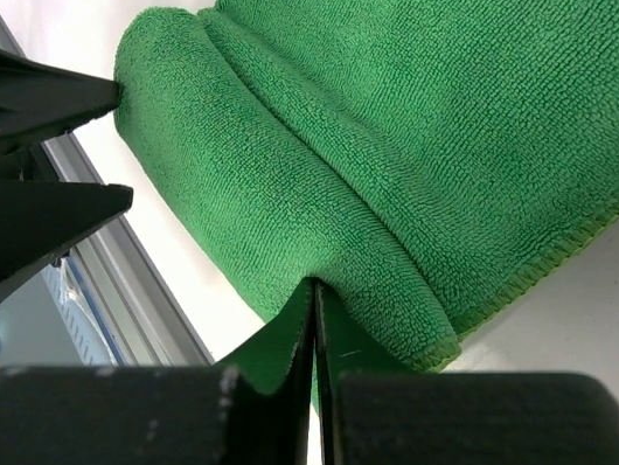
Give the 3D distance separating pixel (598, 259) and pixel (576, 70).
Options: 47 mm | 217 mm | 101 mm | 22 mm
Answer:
47 mm
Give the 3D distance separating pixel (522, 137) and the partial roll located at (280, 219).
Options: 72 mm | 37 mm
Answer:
72 mm
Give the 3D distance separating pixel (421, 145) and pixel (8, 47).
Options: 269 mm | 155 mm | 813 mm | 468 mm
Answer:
468 mm
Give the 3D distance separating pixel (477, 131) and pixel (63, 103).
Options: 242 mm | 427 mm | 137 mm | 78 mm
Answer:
137 mm
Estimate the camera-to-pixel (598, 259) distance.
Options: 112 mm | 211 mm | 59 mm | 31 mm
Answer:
112 mm
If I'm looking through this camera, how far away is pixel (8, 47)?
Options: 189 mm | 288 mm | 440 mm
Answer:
440 mm
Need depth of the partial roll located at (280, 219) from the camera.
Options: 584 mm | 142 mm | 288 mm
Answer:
142 mm
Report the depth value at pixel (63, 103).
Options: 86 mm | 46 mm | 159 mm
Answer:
159 mm
